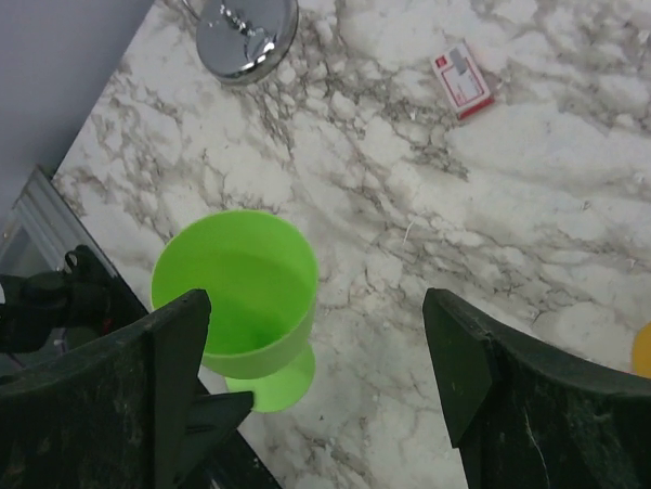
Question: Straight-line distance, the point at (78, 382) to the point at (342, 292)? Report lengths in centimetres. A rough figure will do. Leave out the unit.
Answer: 38

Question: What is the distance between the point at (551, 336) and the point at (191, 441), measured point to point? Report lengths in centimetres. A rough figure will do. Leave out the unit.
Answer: 31

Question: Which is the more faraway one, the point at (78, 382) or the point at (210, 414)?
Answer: point at (210, 414)

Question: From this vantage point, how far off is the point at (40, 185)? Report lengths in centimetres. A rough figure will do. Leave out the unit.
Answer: 71

